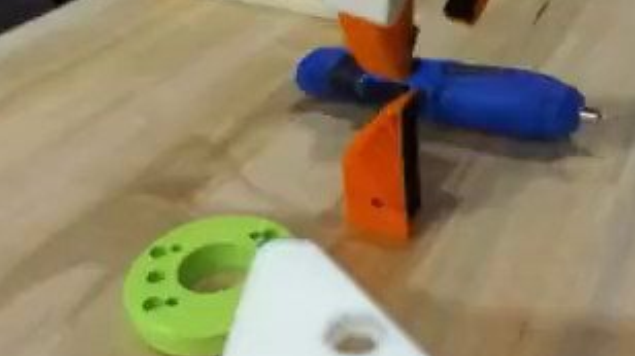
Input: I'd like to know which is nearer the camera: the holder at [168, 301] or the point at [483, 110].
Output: the holder at [168, 301]
